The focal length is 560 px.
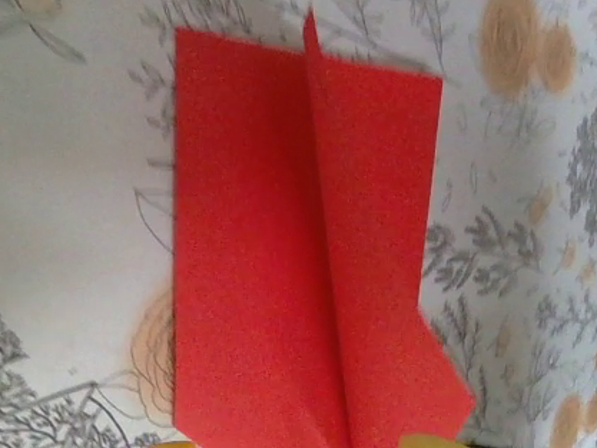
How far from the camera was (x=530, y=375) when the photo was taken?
0.907 ft

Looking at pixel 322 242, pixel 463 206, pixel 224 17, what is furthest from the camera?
pixel 463 206

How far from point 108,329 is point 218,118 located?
58mm

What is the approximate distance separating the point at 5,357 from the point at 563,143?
9.96 inches

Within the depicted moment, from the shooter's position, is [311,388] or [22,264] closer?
[22,264]

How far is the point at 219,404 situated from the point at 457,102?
13.7 cm

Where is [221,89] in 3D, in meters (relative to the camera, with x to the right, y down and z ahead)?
(-0.019, -0.034, 0.142)

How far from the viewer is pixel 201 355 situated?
14.5cm

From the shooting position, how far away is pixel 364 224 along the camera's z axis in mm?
160

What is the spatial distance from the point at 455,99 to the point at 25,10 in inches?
5.84

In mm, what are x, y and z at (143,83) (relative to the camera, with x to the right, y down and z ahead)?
(-35, -32, 129)

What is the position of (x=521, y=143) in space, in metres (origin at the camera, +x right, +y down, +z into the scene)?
(0.096, -0.034, 0.244)

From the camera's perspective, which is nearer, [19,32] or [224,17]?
[19,32]

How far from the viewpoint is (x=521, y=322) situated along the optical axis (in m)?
0.264

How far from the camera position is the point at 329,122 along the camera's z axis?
0.501ft

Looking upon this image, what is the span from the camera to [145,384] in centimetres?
13.6

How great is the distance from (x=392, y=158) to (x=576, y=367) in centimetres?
20.6

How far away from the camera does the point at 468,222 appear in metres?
0.224

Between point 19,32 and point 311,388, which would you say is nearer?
point 19,32

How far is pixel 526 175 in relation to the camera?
249 millimetres

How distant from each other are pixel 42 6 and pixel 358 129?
0.096 meters

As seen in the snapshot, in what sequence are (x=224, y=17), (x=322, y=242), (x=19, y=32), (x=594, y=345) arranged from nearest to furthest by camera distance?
1. (x=19, y=32)
2. (x=224, y=17)
3. (x=322, y=242)
4. (x=594, y=345)

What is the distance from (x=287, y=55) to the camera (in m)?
0.154
